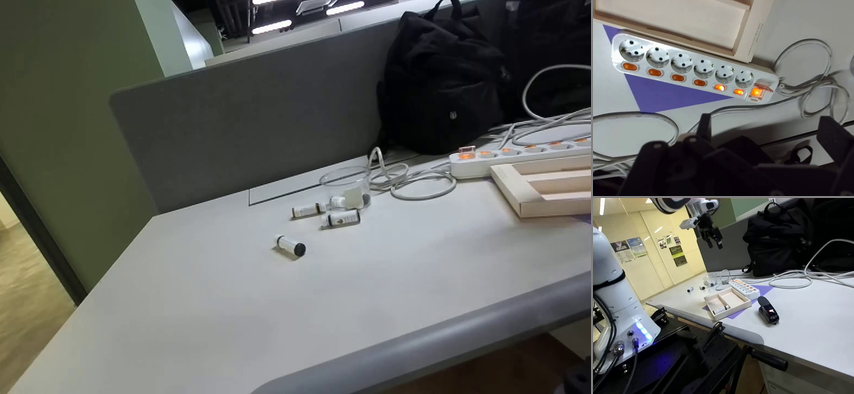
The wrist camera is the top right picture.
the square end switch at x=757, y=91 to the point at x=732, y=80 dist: 6.3 cm
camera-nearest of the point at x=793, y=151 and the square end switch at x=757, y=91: the square end switch at x=757, y=91
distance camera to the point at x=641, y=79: 41.1 cm
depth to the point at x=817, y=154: 64.1 cm
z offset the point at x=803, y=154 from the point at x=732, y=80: 22.5 cm
